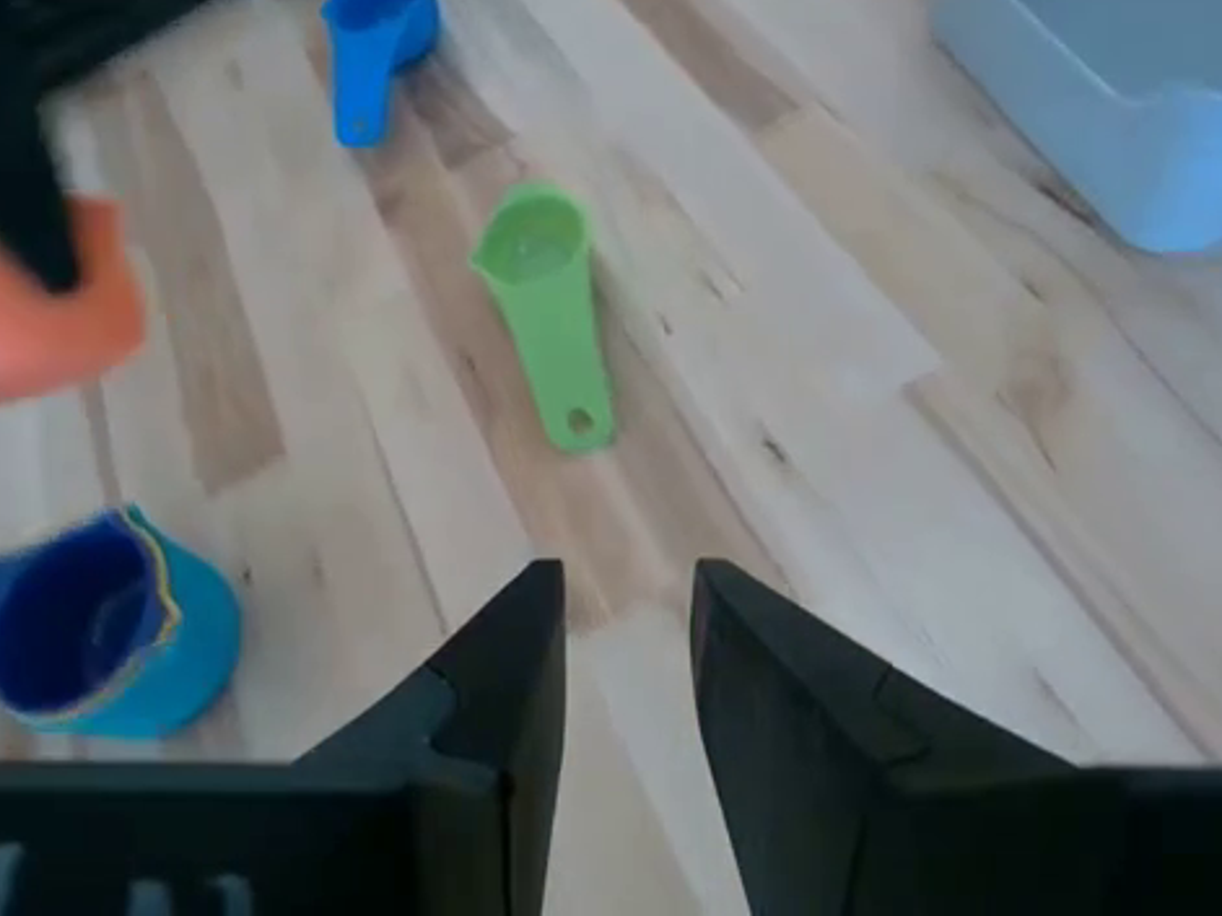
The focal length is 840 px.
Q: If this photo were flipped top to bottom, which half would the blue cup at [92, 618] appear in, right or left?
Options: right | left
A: left
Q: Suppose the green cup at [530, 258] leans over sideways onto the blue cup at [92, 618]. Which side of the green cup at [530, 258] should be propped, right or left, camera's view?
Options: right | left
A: left
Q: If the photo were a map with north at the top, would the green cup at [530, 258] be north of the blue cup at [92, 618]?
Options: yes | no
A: yes
